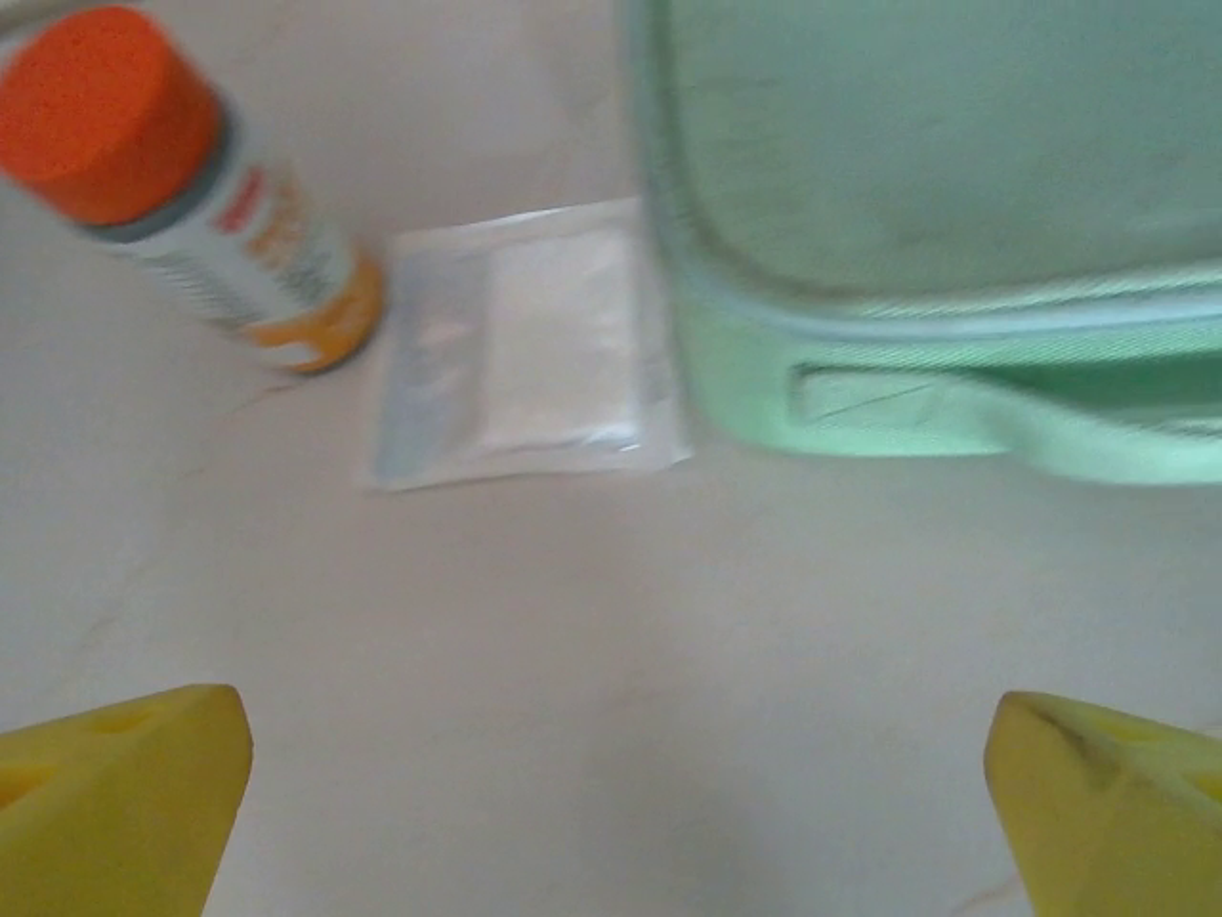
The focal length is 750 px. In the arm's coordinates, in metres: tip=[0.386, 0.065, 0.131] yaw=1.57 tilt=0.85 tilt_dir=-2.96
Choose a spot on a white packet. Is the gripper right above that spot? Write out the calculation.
White packet: at (524, 348)
Going straight down, the gripper lands at: (702, 735)
Error right in the picture ≈ -0.053 m
Error up in the picture ≈ 0.118 m
Picture right, in the arm's axes = (cos(yaw), sin(yaw)) = (cos(1.57), sin(1.57)) = (0.001, 1.000)
Picture up, in the arm's axes = (-sin(yaw), cos(yaw)) = (-1.000, 0.001)
Move = error right × picture right + error up × picture up = -0.053 × (0.001, 1.000) + 0.118 × (-1.000, 0.001) = (-0.118, -0.053) m
Target = tip + move = (0.386, 0.065) + (-0.118, -0.053) = (0.268, 0.012) m
Length of the move = √((-0.118)² + (-0.053)²) = 0.129 m
Lined up (within 0.02 m)? 0.129 ≥ 0.02, so no
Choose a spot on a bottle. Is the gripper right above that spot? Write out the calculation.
Bottle: at (117, 132)
Going straight down, the gripper lands at: (702, 735)
Error right in the picture ≈ -0.116 m
Error up in the picture ≈ 0.125 m
Picture right, in the arm's axes = (cos(yaw), sin(yaw)) = (cos(1.57), sin(1.57)) = (0.001, 1.000)
Picture up, in the arm's axes = (-sin(yaw), cos(yaw)) = (-1.000, 0.001)
Move = error right × picture right + error up × picture up = -0.116 × (0.001, 1.000) + 0.125 × (-1.000, 0.001) = (-0.125, -0.116) m
Target = tip + move = (0.386, 0.065) + (-0.125, -0.116) = (0.261, -0.051) m
Length of the move = √((-0.125)² + (-0.116)²) = 0.171 m
Lined up (within 0.02 m)? 0.171 ≥ 0.02, so no
